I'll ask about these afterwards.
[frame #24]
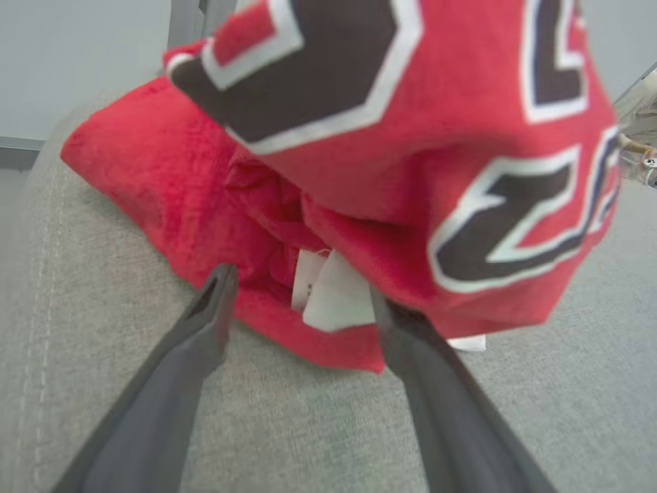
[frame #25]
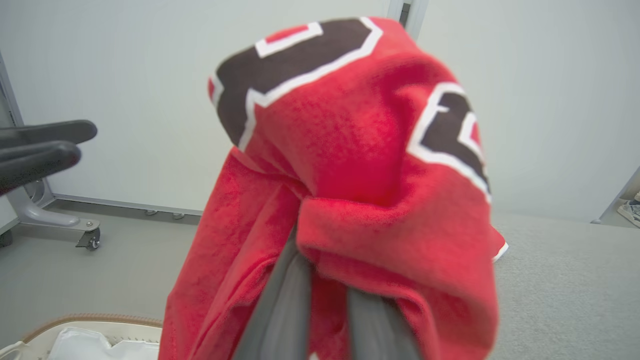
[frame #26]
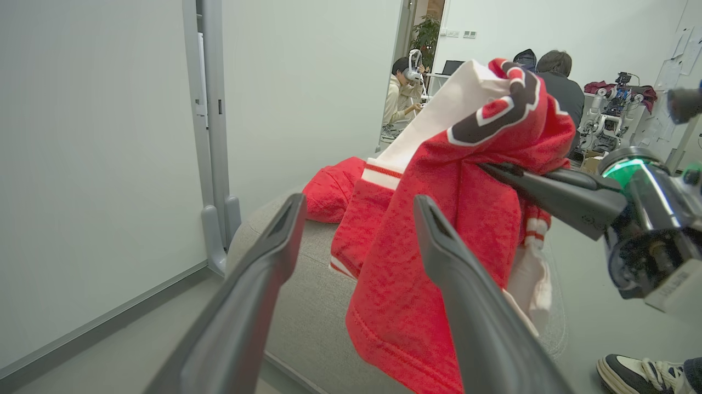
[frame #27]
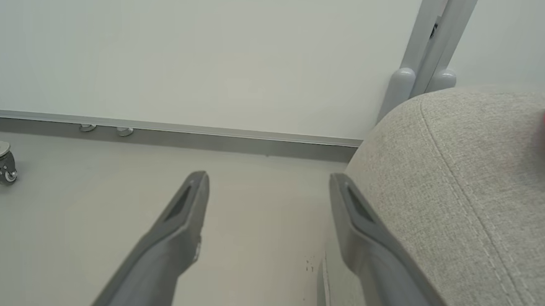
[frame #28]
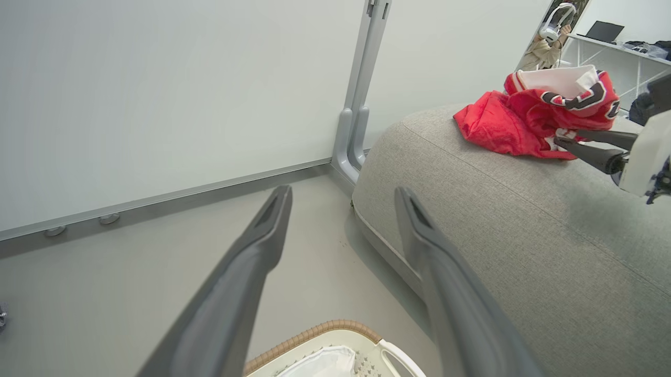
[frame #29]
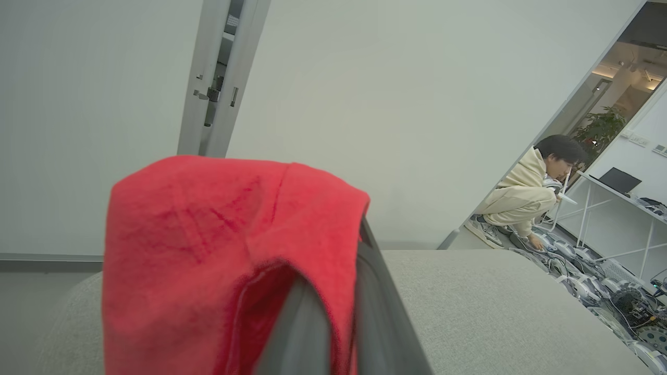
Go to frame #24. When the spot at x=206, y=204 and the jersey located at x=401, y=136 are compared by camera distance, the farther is the spot at x=206, y=204.
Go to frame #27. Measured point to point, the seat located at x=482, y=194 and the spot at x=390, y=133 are 10 cm apart.
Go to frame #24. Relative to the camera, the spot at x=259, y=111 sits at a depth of 6 cm.
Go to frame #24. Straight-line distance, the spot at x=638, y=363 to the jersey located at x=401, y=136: 25 cm.
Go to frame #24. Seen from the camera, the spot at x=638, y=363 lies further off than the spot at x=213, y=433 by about 10 cm.
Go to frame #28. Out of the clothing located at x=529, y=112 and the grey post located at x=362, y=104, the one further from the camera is the grey post.
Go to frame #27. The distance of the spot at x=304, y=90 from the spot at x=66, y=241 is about 49 cm.
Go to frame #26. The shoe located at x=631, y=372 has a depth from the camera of 58 cm.
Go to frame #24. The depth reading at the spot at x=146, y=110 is 13 cm.
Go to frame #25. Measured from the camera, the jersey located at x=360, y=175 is 7 cm away.
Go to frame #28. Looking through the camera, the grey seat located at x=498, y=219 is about 34 cm away.
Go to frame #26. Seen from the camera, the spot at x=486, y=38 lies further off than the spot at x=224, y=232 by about 265 cm.
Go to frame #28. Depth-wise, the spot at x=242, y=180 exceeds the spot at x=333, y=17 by 11 cm.
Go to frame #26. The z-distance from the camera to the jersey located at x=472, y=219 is 17 cm.
